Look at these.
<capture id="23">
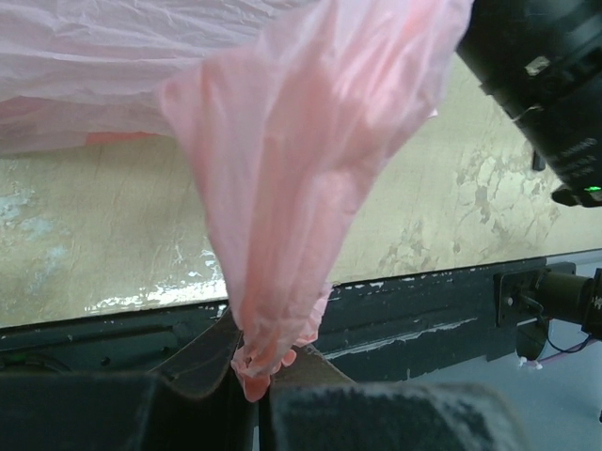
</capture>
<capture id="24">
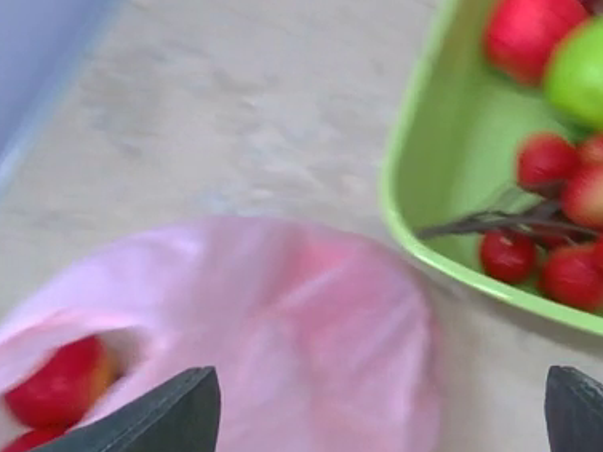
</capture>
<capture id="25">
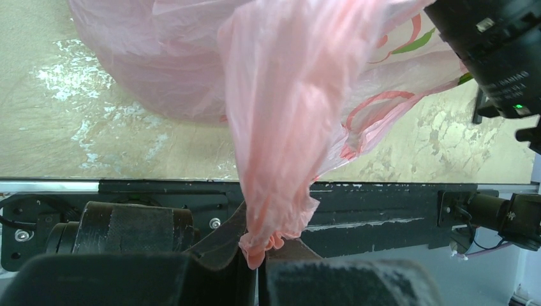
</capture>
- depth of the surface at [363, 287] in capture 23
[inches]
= 15.7
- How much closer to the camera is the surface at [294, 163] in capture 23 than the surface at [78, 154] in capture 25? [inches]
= 7.2
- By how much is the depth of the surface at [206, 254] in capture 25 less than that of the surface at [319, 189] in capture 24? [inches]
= 18.0
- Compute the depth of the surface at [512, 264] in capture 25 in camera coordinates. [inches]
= 26.4
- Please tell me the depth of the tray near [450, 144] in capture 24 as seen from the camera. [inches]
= 18.5
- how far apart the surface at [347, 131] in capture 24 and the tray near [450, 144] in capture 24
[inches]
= 3.8
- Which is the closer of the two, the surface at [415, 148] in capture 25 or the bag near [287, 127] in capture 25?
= bag near [287, 127] in capture 25
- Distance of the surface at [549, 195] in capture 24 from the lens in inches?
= 15.2
